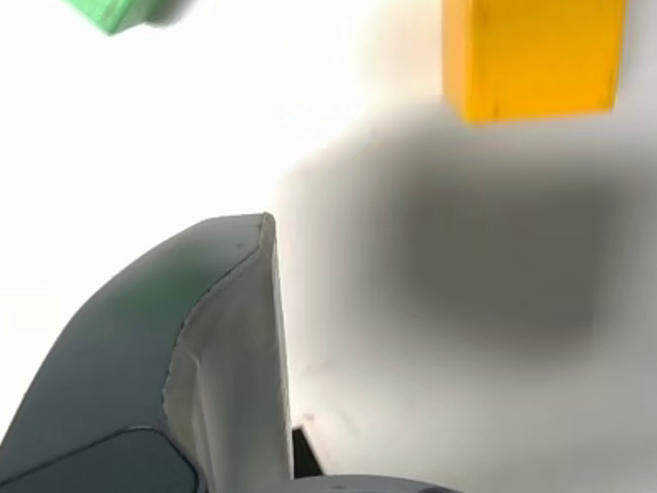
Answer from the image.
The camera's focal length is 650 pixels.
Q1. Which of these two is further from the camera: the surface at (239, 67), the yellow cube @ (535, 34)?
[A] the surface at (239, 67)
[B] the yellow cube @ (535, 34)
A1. A

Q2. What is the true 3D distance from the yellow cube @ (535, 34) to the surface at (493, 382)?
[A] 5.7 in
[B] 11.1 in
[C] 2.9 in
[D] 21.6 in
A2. A

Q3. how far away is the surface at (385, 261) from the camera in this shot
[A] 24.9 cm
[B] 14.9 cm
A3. A

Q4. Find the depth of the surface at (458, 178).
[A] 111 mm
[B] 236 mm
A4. B

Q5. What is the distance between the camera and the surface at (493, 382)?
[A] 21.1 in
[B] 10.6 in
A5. B

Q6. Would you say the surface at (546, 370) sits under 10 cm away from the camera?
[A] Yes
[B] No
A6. B

